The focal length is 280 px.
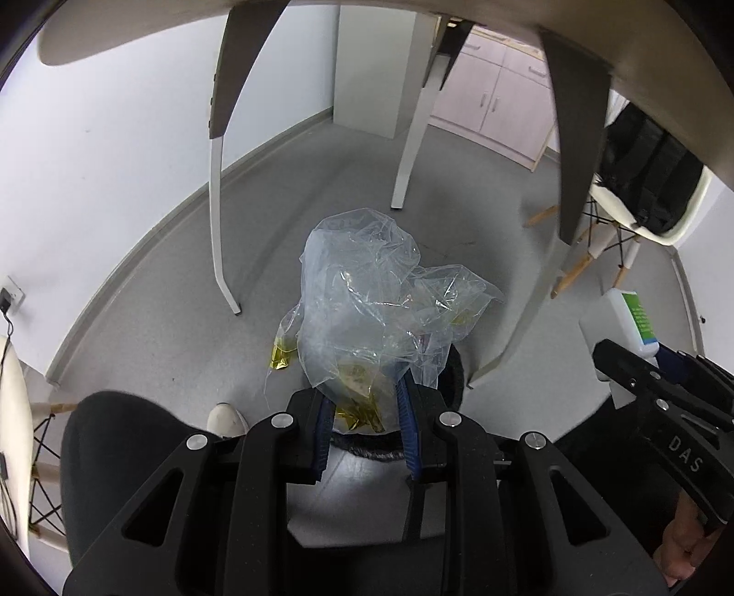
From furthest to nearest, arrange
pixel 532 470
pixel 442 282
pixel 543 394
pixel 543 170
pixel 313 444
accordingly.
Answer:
1. pixel 543 170
2. pixel 543 394
3. pixel 442 282
4. pixel 313 444
5. pixel 532 470

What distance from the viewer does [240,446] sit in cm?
7.1

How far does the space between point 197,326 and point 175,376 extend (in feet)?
0.519

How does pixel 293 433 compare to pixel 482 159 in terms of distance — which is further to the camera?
pixel 482 159

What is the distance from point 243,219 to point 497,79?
1.471m

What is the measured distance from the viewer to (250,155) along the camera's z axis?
3.472ft

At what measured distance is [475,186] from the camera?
115.5 centimetres

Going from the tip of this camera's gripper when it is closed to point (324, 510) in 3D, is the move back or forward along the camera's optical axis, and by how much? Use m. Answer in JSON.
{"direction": "forward", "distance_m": 0.370}

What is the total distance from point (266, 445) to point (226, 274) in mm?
840

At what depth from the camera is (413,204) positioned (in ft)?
3.381

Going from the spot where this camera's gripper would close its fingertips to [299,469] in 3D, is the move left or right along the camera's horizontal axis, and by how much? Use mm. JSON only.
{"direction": "left", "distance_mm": 17}

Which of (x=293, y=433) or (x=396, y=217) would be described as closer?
(x=293, y=433)

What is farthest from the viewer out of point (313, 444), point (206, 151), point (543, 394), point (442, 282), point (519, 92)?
point (519, 92)

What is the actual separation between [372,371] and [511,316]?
0.848 meters

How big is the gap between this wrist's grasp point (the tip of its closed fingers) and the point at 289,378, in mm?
580

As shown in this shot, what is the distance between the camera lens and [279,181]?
41.17 inches

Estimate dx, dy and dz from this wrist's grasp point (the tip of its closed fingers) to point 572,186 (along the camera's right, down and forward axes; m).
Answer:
(0.219, -0.155, 0.087)

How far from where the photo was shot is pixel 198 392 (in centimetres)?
60.8

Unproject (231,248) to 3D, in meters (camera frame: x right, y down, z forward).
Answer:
(-0.436, -0.175, 0.849)

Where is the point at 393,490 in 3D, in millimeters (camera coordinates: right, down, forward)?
(68, 432, 538)

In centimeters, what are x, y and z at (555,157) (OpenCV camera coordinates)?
(141.7, -106.7, 152.6)

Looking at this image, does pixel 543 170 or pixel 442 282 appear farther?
pixel 543 170

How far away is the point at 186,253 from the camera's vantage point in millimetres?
826

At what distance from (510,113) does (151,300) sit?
189.2cm

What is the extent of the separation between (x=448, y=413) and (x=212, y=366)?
72.2 cm

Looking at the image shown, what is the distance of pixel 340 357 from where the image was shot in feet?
0.314

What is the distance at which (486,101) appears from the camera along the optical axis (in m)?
1.181
